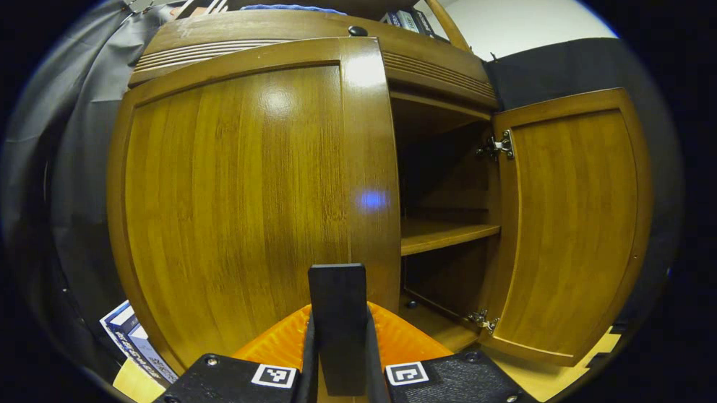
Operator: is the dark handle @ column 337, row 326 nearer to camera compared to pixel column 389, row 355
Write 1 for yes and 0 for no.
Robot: 0
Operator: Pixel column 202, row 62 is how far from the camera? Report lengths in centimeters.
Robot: 10.8 cm
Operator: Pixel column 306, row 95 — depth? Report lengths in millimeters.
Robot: 135 mm
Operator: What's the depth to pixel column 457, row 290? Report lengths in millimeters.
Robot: 409 mm
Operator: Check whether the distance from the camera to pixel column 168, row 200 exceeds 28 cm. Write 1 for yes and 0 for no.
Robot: 0
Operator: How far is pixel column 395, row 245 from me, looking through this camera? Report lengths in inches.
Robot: 5.9 in
